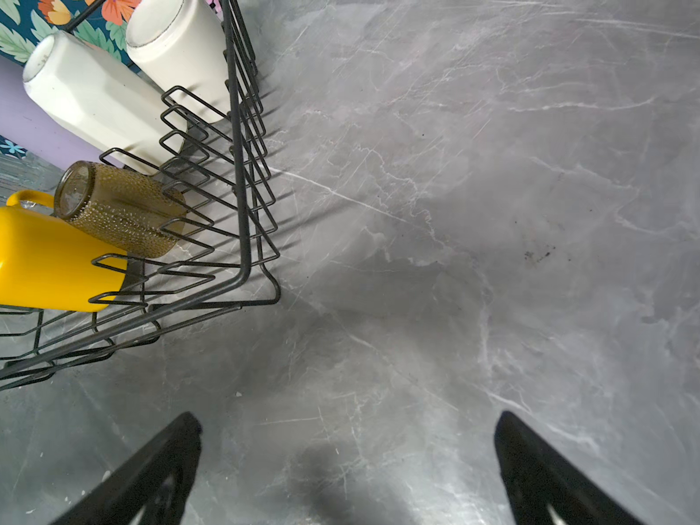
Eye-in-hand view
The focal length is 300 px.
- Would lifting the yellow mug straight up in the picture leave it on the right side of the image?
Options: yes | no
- no
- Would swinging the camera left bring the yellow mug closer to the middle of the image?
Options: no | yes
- yes
